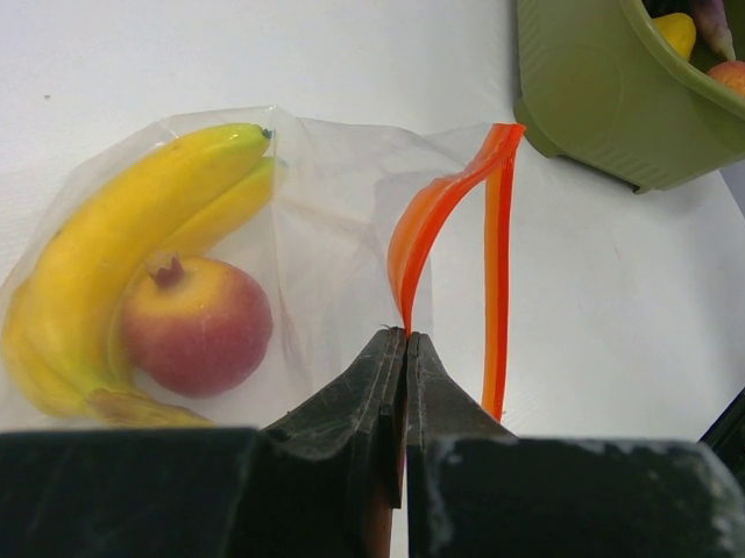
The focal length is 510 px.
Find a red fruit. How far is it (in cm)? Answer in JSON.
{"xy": [196, 308], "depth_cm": 24.1}
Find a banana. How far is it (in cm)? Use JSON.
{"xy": [72, 378], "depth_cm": 21.7}
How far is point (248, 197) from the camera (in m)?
0.28
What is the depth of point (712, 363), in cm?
58.3
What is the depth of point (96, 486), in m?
0.03
